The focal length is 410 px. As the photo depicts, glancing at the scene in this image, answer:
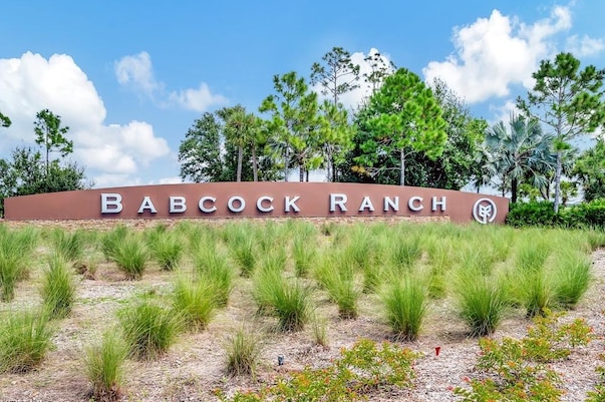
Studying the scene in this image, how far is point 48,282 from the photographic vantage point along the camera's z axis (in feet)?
14.8

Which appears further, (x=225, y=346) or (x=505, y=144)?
(x=505, y=144)

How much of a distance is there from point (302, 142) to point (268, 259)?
19907mm

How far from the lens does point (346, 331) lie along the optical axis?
3.93 meters

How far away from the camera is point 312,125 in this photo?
83.9 ft

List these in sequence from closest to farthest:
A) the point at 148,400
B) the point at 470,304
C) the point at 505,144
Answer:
the point at 148,400 → the point at 470,304 → the point at 505,144

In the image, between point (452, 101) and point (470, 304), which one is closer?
point (470, 304)

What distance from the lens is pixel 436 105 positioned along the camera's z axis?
22.6 metres

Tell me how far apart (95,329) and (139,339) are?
80 cm

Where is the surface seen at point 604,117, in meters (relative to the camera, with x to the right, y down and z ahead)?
(13.04, -3.60, 17.80)

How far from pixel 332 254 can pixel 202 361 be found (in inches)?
127

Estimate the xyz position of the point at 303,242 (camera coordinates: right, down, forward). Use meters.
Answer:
(0.02, 0.77, 7.73)

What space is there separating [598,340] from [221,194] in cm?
1287

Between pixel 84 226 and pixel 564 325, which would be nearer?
pixel 564 325

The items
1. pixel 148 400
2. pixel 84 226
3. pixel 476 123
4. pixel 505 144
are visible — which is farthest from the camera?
pixel 476 123

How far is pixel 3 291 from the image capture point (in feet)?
15.8

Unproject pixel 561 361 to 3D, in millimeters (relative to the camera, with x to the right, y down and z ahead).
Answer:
(2021, 1253, 3209)

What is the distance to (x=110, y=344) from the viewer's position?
2812 millimetres

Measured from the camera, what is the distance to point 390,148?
78.0ft

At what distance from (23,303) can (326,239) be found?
7169mm

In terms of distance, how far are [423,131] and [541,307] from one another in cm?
1900

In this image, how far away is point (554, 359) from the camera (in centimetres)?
322

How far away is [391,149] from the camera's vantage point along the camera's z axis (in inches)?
936
